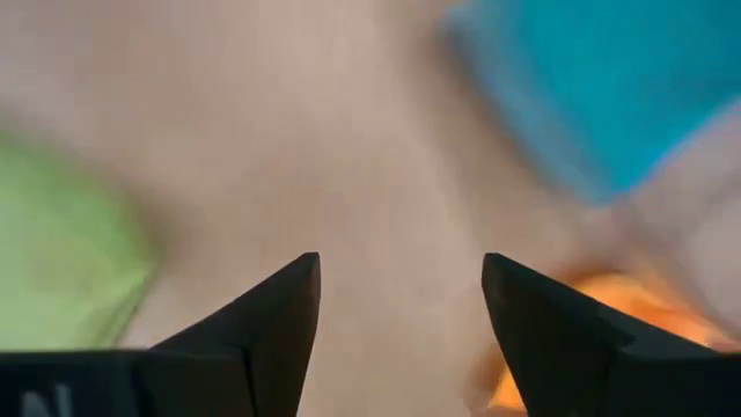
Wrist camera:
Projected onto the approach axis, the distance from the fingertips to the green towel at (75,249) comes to 11.7 centimeters.
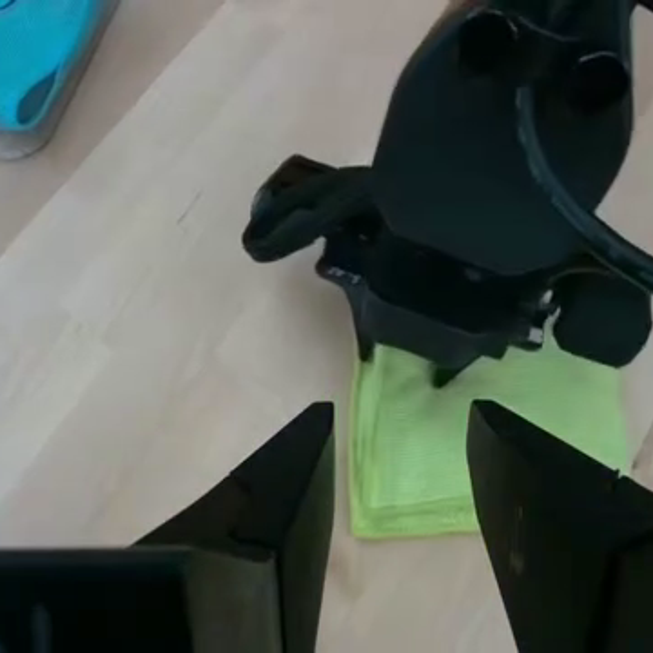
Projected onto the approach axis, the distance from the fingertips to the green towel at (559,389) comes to 21.2 centimeters.
